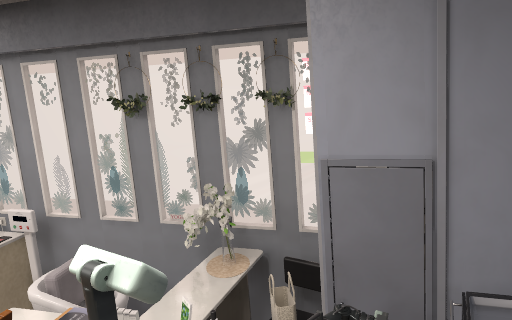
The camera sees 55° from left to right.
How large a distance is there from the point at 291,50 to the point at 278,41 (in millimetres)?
113

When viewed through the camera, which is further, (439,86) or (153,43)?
(153,43)

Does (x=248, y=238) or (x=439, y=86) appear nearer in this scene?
(x=439, y=86)

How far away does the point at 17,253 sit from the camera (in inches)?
176.42

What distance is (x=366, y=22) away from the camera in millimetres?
2056

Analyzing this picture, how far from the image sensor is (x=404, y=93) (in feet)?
6.769

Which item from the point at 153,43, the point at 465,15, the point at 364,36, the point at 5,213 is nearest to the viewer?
the point at 465,15

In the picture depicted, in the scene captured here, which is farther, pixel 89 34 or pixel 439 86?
pixel 89 34

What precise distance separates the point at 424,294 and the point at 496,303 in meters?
0.575

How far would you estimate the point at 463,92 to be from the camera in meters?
1.980

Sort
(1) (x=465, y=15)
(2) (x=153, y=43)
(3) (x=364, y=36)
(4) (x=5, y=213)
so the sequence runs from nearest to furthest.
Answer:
(1) (x=465, y=15) < (3) (x=364, y=36) < (2) (x=153, y=43) < (4) (x=5, y=213)

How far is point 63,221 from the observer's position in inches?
171.71

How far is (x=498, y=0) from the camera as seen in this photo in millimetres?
1866

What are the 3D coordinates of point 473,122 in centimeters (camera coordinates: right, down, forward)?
(88.6, -15.3, 199.1)

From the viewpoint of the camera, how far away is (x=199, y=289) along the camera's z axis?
3.024 metres

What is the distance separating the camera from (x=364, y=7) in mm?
2046

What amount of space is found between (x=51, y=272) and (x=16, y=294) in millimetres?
1346

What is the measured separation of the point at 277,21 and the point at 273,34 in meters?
0.186

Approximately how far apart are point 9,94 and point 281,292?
293.6 centimetres

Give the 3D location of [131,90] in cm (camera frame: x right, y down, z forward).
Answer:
(-96.8, -54.1, 380.2)

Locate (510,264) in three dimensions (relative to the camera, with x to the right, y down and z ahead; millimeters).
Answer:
(1073, 440, 2060)

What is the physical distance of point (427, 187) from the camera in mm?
2102

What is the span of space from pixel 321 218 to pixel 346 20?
908mm
